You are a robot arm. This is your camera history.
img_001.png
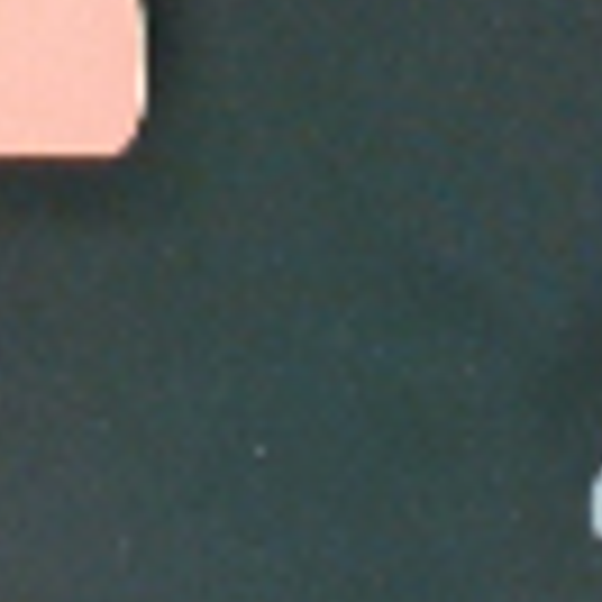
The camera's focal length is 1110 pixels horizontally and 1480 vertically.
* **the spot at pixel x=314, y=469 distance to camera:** 0.32 m
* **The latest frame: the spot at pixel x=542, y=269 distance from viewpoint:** 0.30 m
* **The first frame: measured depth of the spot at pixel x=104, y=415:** 0.31 m
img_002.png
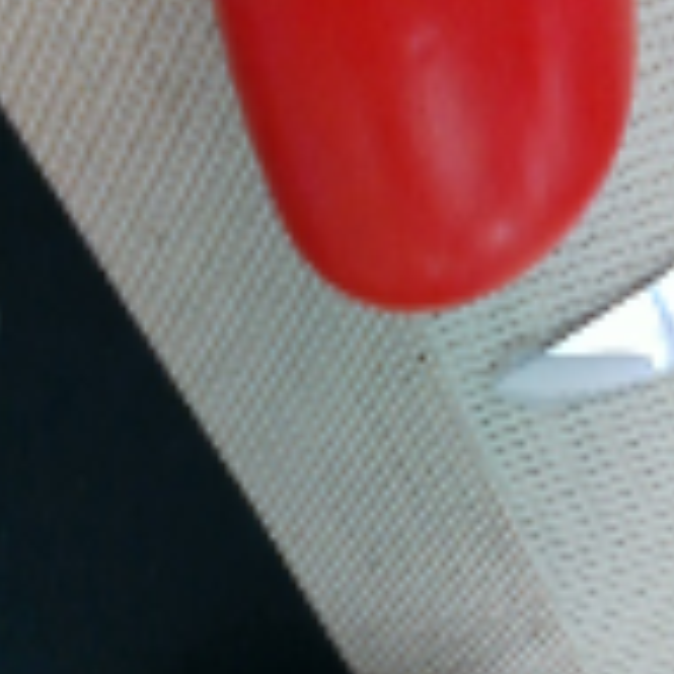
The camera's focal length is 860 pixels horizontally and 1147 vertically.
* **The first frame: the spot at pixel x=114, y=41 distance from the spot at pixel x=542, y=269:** 0.12 m
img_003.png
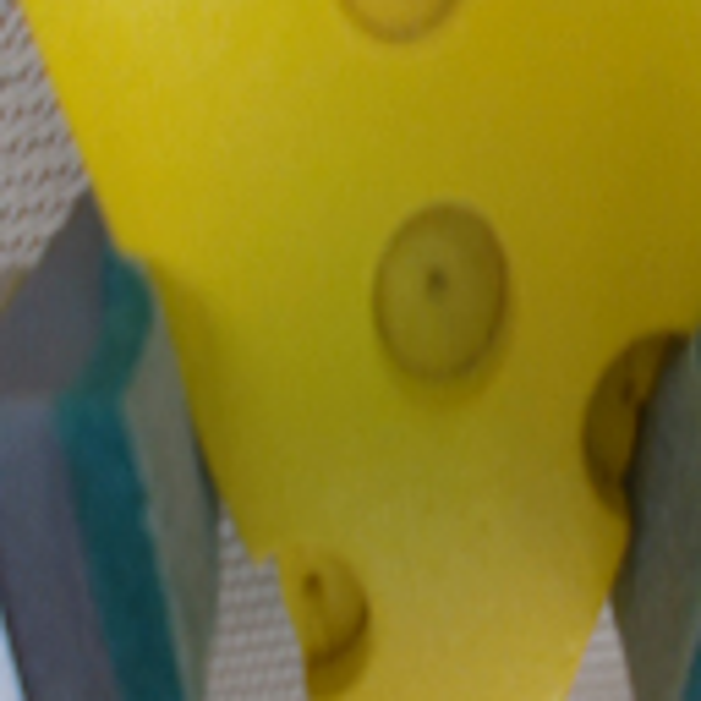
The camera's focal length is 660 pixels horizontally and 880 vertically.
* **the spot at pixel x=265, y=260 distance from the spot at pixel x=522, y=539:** 0.04 m
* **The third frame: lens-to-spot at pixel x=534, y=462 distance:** 0.08 m
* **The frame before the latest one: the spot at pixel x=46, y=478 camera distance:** 0.15 m
